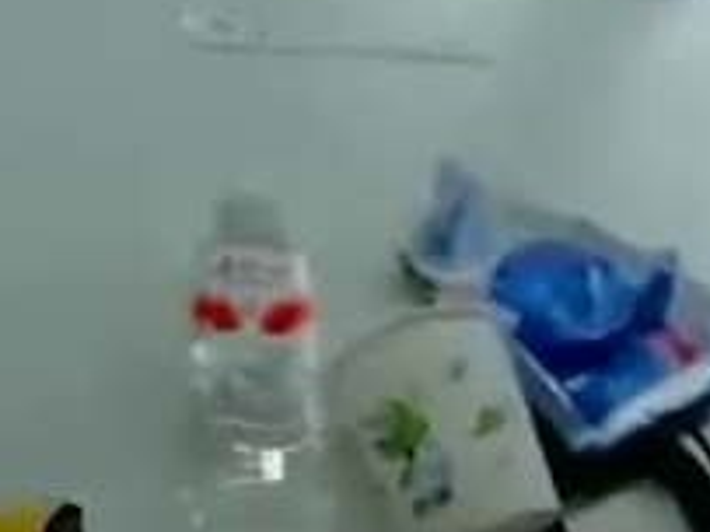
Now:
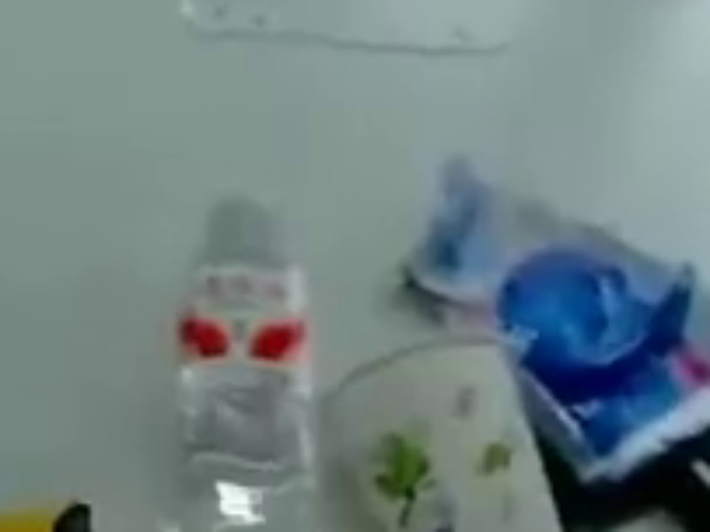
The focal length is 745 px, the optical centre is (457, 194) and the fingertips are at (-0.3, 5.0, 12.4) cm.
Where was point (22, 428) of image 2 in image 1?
[26, 416]
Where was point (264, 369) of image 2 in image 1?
[272, 343]
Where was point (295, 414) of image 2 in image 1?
[301, 384]
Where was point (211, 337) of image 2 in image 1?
[224, 313]
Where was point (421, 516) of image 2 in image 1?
[421, 475]
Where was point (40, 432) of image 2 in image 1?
[45, 417]
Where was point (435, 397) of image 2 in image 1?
[432, 364]
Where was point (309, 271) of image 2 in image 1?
[311, 257]
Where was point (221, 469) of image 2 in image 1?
[235, 432]
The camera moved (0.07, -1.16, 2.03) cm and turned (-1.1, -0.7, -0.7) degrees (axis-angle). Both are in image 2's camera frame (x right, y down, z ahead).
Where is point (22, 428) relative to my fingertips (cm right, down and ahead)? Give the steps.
Same point in image 1: (26, 416)
Lens distortion: too large to triangulate
Depth ≈ 23.1 cm
Right of the camera ≈ -16.0 cm
Down from the camera ≈ 8.6 cm
Offset = (right, down, depth) - fingertips = (-16.0, 8.6, 23.1) - (-0.3, 5.0, 12.4) = (-15.7, 3.6, 10.7) cm
Between the fingers? no
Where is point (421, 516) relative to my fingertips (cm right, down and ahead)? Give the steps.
Same point in image 1: (421, 475)
Lens distortion: too large to triangulate
Depth ≈ 21.6 cm
Right of the camera ≈ -1.1 cm
Down from the camera ≈ 10.0 cm
Offset = (right, down, depth) - fingertips = (-1.1, 10.0, 21.6) - (-0.3, 5.0, 12.4) = (-0.8, 5.0, 9.2) cm
Between the fingers? no
